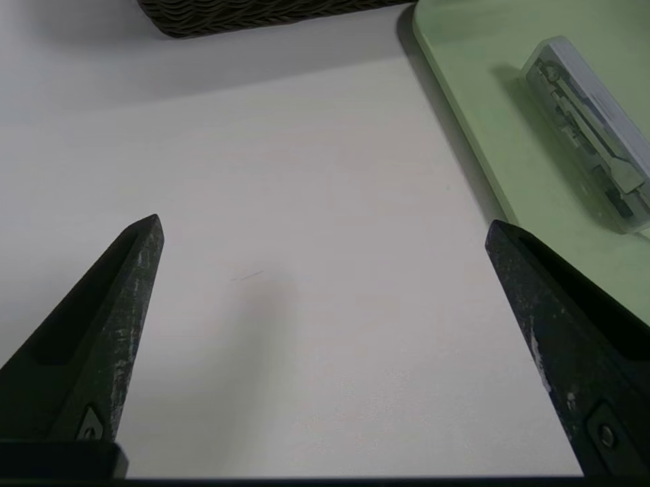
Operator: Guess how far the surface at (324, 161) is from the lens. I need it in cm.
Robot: 26.6 centimetres.
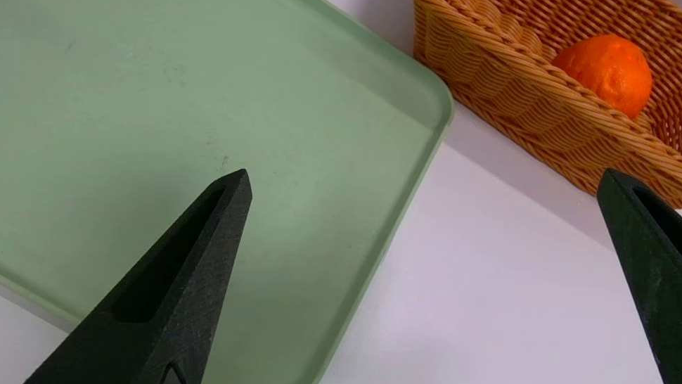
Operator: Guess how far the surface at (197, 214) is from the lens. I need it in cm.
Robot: 10.4 centimetres.
